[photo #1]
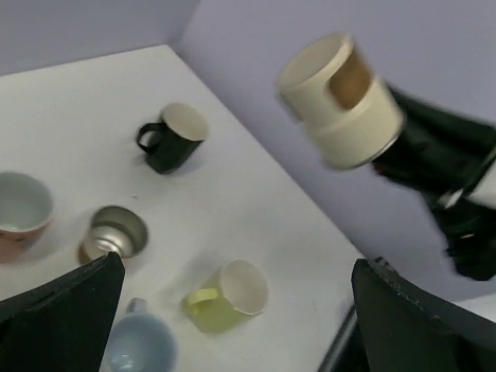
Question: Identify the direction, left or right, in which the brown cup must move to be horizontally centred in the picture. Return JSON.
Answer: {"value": "right"}

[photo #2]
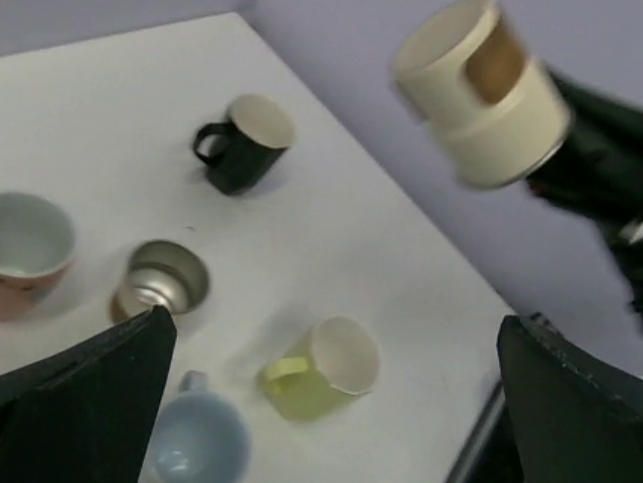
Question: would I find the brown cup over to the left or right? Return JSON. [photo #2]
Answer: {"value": "left"}

